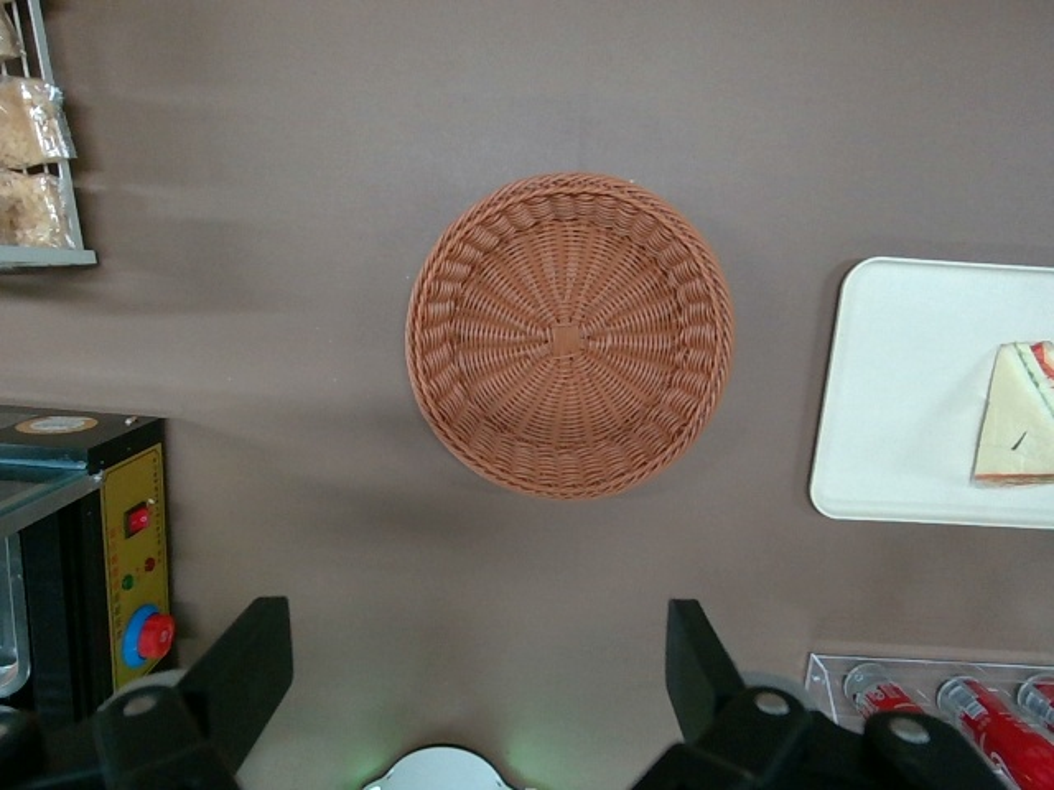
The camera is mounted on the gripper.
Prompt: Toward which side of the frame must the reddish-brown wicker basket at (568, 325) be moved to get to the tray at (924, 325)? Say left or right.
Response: right

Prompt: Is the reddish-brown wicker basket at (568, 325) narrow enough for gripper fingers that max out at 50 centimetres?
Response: Yep.

